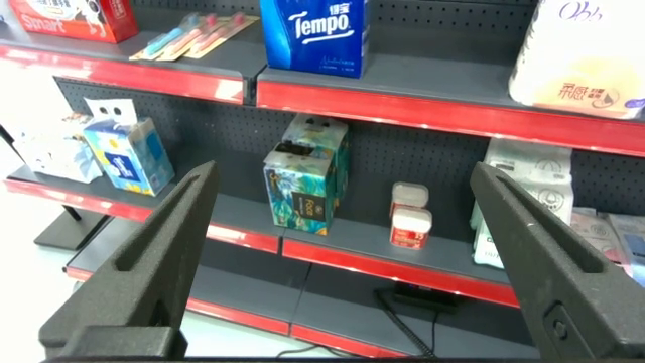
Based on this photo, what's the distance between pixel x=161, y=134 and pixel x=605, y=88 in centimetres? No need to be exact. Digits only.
104
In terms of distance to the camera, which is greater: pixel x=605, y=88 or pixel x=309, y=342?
pixel x=309, y=342
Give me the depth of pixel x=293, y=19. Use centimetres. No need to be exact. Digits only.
47
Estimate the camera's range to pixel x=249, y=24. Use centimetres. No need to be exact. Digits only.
67
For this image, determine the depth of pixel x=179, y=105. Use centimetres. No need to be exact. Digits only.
93
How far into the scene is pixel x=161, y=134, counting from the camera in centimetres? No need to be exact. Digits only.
102
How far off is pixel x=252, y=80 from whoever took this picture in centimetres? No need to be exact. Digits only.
51
